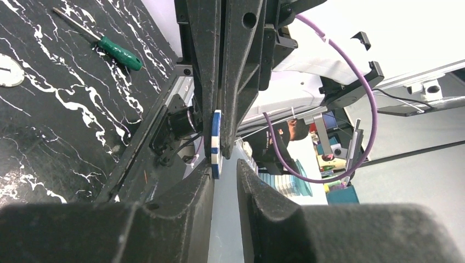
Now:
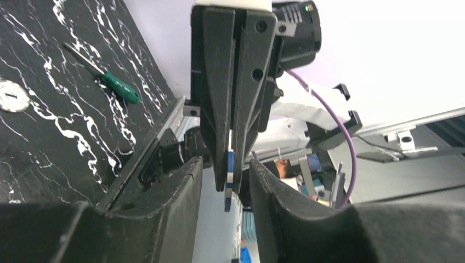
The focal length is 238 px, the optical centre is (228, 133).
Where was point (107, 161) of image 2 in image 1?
[115, 132]
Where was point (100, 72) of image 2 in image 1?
[96, 37]
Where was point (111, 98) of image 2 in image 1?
[111, 66]
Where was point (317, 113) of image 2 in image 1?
[334, 66]
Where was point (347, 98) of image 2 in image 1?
[368, 48]
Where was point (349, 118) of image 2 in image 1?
[369, 70]
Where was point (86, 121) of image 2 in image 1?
[89, 91]
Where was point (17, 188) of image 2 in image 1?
[27, 163]
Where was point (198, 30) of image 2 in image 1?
out of view
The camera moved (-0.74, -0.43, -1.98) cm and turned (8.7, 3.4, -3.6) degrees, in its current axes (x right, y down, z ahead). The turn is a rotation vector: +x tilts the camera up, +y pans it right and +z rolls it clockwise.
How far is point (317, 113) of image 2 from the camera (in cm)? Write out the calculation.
Match in image 1: (334, 66)
Lens distortion: small
Corrected for the turn = (334, 66) rotated by (-8.7, -3.4, 3.6) degrees = (317, 111)
Parallax in y = 111 - 113 = -2 px, too small to triangulate
Depth by eye ≈ 39.2 cm
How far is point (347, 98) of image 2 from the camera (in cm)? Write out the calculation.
Match in image 1: (368, 48)
Lens distortion: small
Corrected for the turn = (368, 48) rotated by (-8.7, -3.4, 3.6) degrees = (348, 97)
Parallax in x = 348 - 347 = 1 px, too small to triangulate
Depth by eye ≈ 44.5 cm
